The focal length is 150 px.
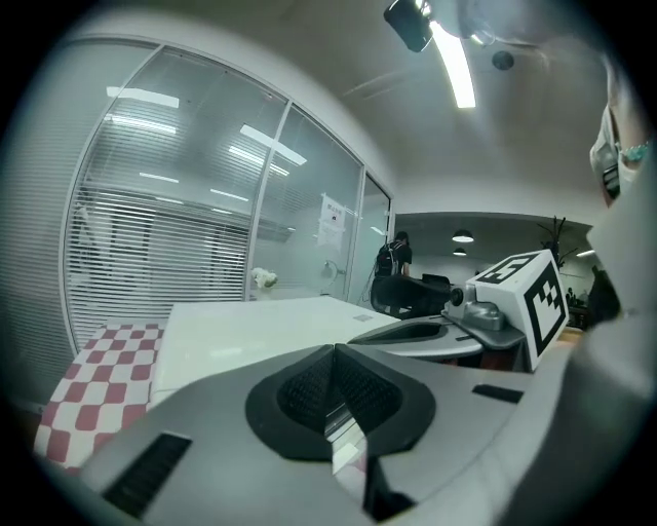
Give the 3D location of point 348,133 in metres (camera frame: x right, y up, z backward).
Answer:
(0.209, 1.419, -1.375)

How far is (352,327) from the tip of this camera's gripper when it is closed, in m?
0.174

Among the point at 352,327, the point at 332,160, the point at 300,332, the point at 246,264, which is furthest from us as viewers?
the point at 332,160

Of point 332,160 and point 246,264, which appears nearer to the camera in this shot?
point 246,264

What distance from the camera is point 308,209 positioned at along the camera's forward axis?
1.153 m

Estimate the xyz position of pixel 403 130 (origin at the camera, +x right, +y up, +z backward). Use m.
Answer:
(1.152, 2.056, -1.812)

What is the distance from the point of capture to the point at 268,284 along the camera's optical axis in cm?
66.9

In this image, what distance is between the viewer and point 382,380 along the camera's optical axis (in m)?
0.064

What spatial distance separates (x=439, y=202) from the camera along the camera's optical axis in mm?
1889

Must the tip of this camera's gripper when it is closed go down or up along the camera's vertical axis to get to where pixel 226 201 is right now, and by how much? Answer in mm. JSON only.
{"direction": "up", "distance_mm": 402}

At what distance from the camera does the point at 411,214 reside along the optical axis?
2.190 m

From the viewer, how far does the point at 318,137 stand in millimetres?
1131

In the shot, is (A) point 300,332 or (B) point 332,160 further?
(B) point 332,160

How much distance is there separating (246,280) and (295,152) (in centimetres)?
97.4

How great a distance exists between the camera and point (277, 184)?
0.943 metres

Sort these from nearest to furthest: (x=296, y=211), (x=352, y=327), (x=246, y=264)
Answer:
(x=352, y=327) < (x=246, y=264) < (x=296, y=211)

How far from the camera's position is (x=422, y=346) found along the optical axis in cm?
9.4

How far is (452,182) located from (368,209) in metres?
1.435

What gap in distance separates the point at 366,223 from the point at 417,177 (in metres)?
1.365

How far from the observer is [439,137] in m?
1.691

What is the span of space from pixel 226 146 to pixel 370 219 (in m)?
1.649

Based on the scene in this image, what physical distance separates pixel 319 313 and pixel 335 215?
1.191 m

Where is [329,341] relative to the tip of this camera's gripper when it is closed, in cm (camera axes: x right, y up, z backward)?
(-0.8, -5.8, -9.8)

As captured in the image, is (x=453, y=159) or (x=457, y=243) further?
(x=457, y=243)

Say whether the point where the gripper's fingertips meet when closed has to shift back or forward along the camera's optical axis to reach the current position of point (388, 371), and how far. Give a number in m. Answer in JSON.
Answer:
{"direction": "back", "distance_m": 0.044}

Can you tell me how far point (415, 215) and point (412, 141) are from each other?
130.1 centimetres

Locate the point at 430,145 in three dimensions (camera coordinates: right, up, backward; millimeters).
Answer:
(1647, 1932, -1880)
